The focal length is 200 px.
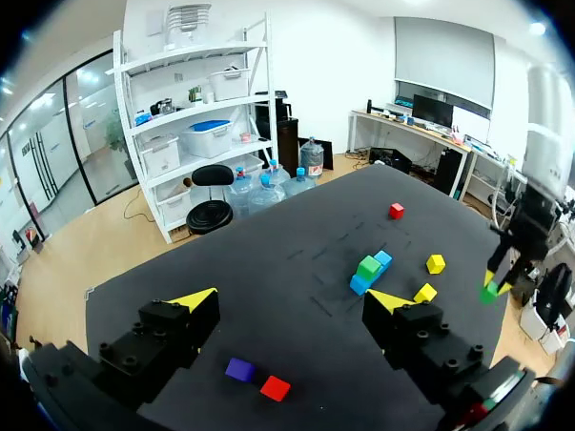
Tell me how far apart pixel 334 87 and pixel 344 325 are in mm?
2630

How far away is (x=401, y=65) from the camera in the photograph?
2.145 meters

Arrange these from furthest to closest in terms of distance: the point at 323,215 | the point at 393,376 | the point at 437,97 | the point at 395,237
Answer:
the point at 437,97 > the point at 323,215 > the point at 395,237 > the point at 393,376

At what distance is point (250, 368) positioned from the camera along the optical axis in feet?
0.696

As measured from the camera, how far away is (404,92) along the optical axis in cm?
243.8

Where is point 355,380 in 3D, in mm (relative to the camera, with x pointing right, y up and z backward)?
(98, -241, -206)

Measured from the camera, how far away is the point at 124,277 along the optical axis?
35.0cm

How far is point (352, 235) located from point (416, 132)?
2.259 meters

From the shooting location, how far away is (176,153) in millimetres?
1229

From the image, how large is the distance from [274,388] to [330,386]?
0.274 ft

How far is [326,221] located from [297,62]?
2.151 meters

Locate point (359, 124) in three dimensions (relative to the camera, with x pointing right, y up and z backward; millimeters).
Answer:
(1094, 1389, -2689)

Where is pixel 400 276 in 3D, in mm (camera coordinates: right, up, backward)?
(231, -124, -354)

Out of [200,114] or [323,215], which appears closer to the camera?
[323,215]

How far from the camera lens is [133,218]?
178.1cm

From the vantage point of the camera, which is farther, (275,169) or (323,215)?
(275,169)

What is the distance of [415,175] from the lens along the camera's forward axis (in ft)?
8.318

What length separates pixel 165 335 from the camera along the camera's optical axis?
5.5cm

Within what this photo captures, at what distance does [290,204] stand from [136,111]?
5.488 ft

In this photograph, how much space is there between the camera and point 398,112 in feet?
8.135

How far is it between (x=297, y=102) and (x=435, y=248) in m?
2.175

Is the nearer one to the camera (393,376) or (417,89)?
(393,376)

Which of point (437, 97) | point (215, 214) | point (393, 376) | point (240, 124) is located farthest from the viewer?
point (437, 97)
